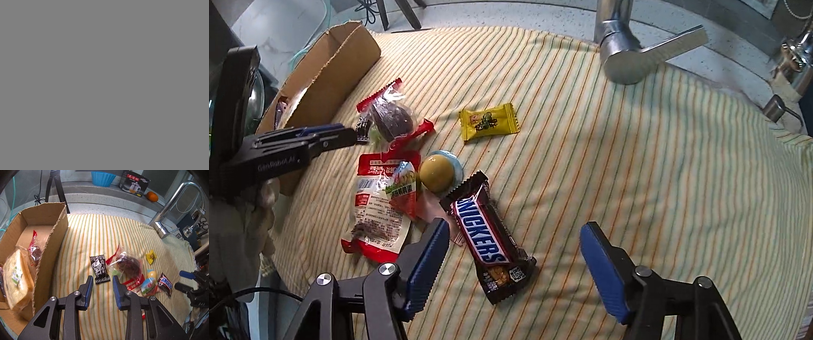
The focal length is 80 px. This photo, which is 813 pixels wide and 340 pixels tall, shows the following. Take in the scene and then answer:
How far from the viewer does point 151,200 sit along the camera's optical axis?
0.301 meters

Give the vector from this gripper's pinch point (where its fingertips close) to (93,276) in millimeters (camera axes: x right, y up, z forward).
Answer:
(-17, -1, 12)

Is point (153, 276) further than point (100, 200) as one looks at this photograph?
No

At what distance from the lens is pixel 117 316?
120mm

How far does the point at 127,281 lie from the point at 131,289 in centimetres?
1.9

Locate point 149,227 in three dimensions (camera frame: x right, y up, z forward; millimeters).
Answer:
(174, 109, 248)

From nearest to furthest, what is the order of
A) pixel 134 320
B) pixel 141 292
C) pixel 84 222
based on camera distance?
pixel 134 320 < pixel 141 292 < pixel 84 222

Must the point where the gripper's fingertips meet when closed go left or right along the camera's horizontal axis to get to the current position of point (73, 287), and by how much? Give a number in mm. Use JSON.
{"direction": "left", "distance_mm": 51}

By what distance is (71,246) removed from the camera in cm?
15.8

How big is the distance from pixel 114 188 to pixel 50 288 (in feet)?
1.366

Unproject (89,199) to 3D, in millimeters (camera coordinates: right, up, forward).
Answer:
(-59, 253, 285)

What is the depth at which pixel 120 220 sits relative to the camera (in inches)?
9.29

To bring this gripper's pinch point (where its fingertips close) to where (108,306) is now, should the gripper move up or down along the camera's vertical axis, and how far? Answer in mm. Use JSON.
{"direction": "down", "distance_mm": 56}

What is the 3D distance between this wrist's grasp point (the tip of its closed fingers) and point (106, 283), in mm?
20

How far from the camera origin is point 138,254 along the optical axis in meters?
0.183

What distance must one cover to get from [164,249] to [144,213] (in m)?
0.250

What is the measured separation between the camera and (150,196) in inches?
11.11

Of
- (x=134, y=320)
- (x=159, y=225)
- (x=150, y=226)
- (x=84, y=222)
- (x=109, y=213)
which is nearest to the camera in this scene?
(x=134, y=320)

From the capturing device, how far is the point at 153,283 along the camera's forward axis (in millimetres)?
136

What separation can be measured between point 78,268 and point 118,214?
10.99 inches

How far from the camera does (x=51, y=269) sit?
0.118m

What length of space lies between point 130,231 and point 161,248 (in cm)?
12.4

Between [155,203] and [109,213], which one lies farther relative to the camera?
[155,203]

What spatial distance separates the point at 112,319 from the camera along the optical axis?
0.378ft

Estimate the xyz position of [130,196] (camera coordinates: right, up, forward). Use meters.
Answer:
(0.129, 0.280, 0.280)

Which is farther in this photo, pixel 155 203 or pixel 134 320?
pixel 155 203

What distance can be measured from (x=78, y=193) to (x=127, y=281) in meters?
0.373
